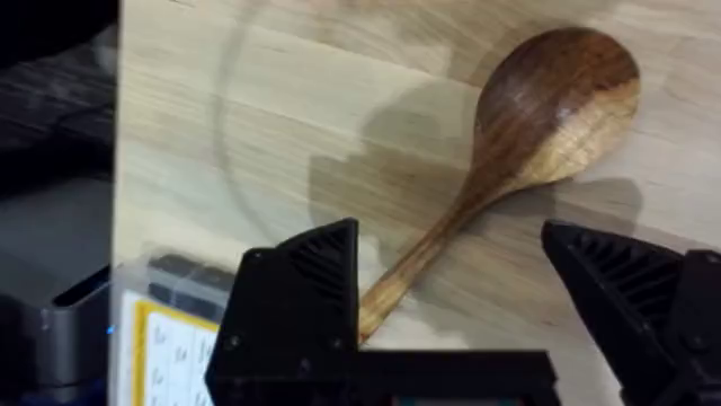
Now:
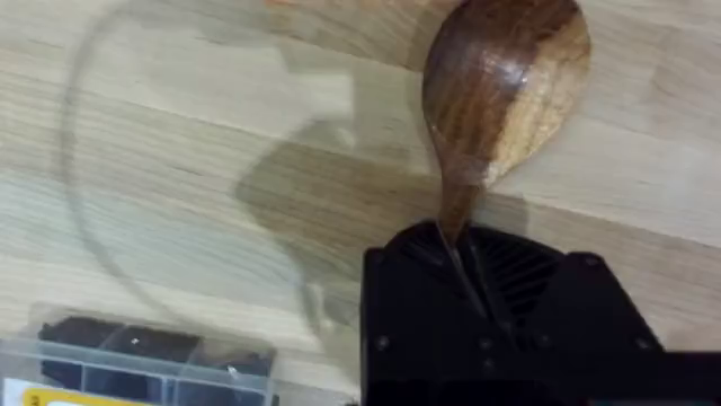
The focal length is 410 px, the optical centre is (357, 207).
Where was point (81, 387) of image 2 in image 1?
[171, 304]
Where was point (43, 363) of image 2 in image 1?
[150, 285]
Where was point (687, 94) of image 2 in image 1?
[700, 100]
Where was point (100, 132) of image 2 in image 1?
[193, 118]
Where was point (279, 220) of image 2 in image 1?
[320, 193]
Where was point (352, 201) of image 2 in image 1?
[378, 182]
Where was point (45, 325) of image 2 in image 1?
[152, 257]
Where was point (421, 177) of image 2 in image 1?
[437, 165]
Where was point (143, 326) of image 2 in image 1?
[217, 268]
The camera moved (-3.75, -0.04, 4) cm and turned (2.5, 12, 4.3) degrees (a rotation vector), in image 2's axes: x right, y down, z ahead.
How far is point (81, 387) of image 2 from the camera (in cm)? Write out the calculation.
In image 1: (171, 304)
Lens distortion: small
With the camera's turn undone = (171, 304) rotated by (-2.5, -12, -4.3) degrees = (62, 356)
Shift in y = 356 - 387 = -31 px
Pixels from centre = 356 - 207 = 149 px
Depth = (focal length × move down - pixels from centre × move ahead) / shift = (410 × (-0.04) - 149 × 4) / (-31) = (-16.4 - 596) / (-31) = -612.4 / (-31) = 19.8 cm
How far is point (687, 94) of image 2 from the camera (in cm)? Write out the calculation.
In image 1: (700, 100)
Lens distortion: small
With the camera's turn undone = (700, 100) rotated by (-2.5, -12, -4.3) degrees = (565, 113)
Shift in x = 565 - 687 = -122 px
Pixels from centre = 565 - 357 = 208 px
Depth = (focal length × move right - pixels from centre × move ahead) / shift = (410 × (-3.75) - 208 × 4) / (-122) = (-1537.5 - 832) / (-122) = -2369.5 / (-122) = 19.4 cm
